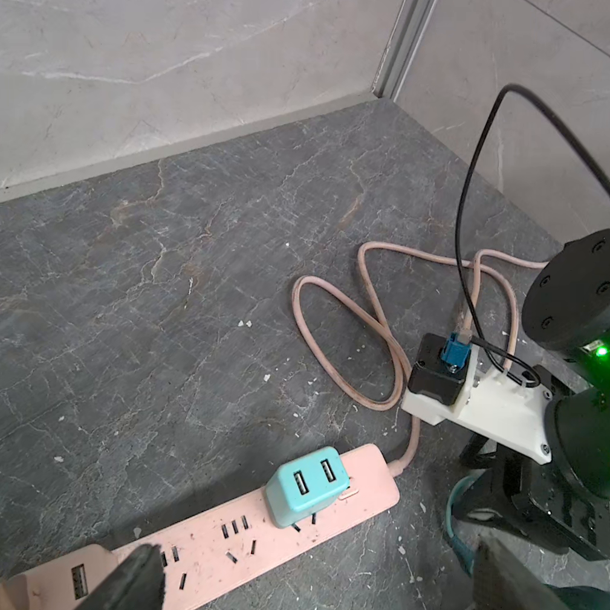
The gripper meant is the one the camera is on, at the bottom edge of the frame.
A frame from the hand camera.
Query: Need the left-right offset of the pink power strip at <219, 548> wrt the fingertips. Answer in mm.
Result: left by 57
Query: Give me the side offset to the teal plug cube at <308, 482>, measured from the fingertips. Answer in mm.
Result: left by 5
Query: How far ahead of your fingertips is the teal plug cube at <308, 482>, counting only the way the gripper faces in mm?
Result: 108
